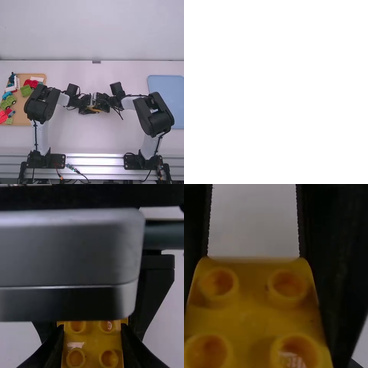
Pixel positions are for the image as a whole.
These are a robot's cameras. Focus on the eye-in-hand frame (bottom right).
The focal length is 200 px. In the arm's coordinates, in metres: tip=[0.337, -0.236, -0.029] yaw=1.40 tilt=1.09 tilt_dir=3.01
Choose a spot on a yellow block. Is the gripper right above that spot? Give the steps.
Yellow block: at (249, 324)
Where the gripper would land: (252, 352)
Offset right in the picture ≈ 0.003 m
Offset up in the picture ≈ -0.004 m
Picture right, in the arm's axes = (cos(yaw), sin(yaw)) = (cos(1.40), sin(1.40)) = (0.170, 0.985)
Picture up, in the arm's axes = (-sin(yaw), cos(yaw)) = (-0.985, 0.170)
Move = offset right × picture right + offset up × picture up = 0.003 × (0.170, 0.985) + (-0.004) × (-0.985, 0.170) = (0.004, 0.002) m
Goal = tip + move = (0.337, -0.236) + (0.004, 0.002) = (0.341, -0.234) m
Distance to move = √(0.004² + 0.002²) = 0.004 m
Lined up (within 0.02 m)? 0.004 < 0.02, so yes
